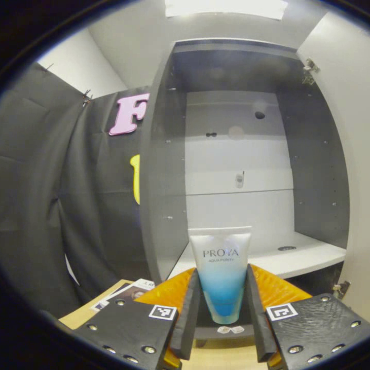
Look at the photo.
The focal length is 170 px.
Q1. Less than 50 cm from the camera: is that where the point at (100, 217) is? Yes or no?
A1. no

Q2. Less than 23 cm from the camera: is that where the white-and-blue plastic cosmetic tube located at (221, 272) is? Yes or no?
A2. yes

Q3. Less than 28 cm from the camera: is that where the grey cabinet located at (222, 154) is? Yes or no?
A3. no

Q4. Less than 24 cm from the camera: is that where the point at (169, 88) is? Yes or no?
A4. no

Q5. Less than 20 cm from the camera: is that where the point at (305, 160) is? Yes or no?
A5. no

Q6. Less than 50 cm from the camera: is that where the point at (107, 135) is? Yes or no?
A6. no

